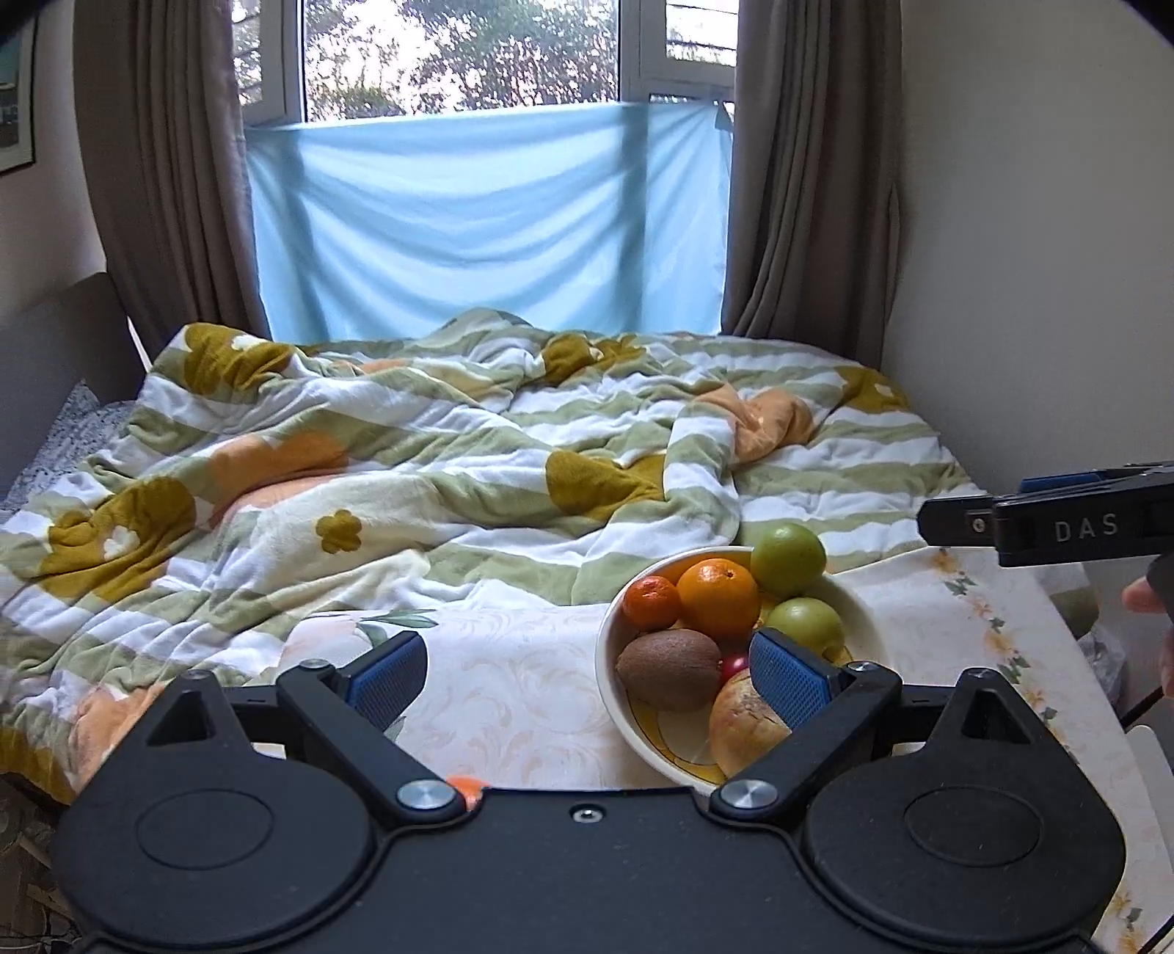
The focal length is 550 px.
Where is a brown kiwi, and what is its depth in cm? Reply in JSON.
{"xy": [670, 671], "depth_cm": 30.3}
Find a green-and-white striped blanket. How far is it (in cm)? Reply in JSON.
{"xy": [495, 461], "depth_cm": 78.2}
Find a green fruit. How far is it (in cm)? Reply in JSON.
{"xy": [789, 558], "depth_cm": 34.2}
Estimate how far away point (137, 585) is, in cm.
62.0
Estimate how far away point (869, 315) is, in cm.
125.2
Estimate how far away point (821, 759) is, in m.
0.069
